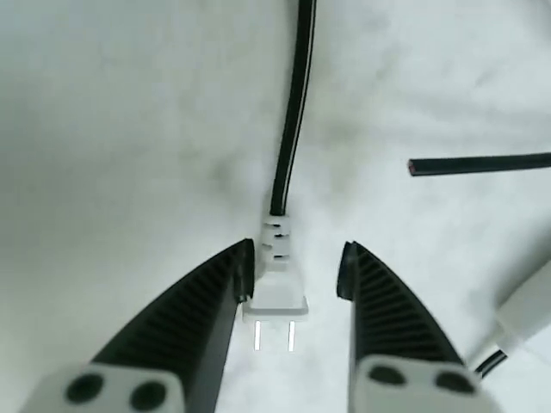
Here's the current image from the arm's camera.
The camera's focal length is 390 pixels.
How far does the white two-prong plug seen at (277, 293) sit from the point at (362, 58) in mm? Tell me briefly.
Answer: About 91 mm, straight-line.
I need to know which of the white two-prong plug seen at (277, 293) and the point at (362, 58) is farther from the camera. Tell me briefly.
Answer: The farther one is the white two-prong plug seen at (277, 293).
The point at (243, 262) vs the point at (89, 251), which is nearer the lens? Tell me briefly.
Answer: That would be the point at (243, 262).
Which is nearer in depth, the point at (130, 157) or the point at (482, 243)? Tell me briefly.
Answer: That would be the point at (130, 157).
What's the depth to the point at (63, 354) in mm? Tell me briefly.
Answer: Approximately 159 mm.
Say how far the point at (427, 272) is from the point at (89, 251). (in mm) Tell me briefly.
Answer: I'd say 132 mm.
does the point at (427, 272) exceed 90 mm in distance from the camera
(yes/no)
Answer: Yes.
